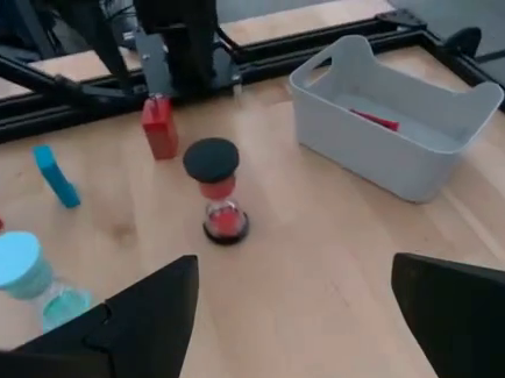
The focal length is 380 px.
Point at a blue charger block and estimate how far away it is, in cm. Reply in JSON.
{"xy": [50, 170], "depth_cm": 37.0}
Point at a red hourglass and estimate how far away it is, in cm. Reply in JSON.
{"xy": [211, 156], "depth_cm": 31.1}
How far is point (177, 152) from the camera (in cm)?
46.1
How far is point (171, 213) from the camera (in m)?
0.403
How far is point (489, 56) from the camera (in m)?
2.148
